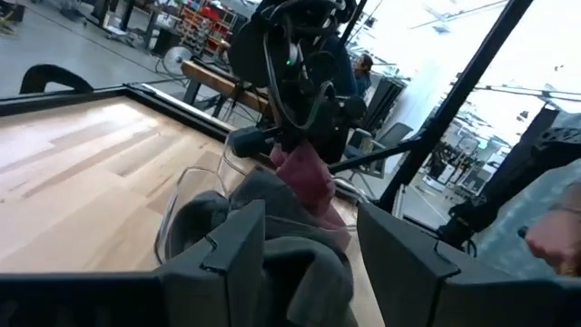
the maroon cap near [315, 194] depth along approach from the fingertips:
252 mm.
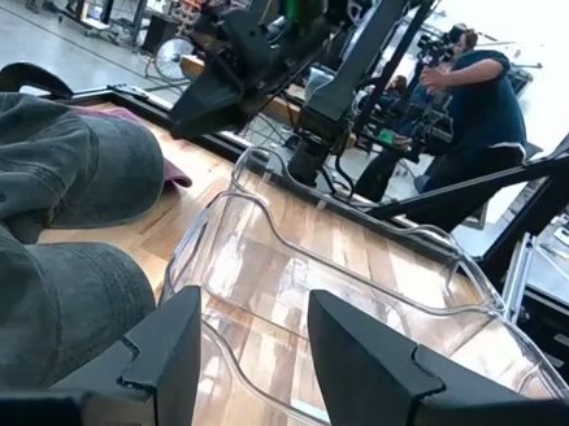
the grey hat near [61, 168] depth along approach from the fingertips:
268 mm.
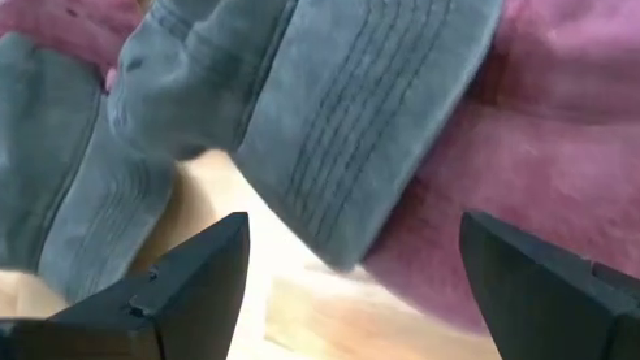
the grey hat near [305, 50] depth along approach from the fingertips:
61 mm.
